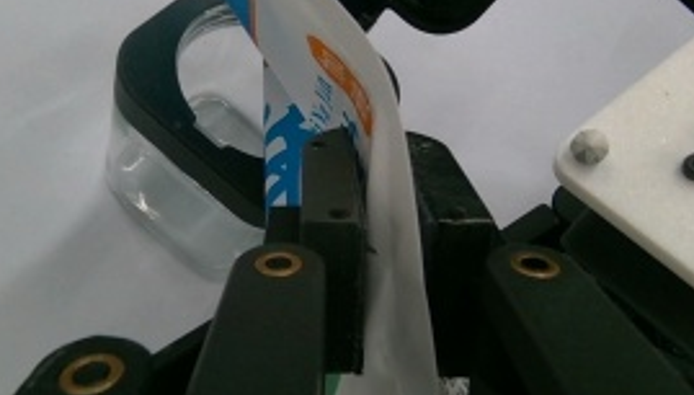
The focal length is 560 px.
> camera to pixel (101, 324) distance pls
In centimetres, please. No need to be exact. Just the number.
19
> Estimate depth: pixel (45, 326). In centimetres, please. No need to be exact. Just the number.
19
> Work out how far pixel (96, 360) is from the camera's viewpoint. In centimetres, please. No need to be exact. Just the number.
6
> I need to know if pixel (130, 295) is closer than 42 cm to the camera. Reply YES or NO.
YES
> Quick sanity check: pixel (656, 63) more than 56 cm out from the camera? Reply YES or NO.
NO
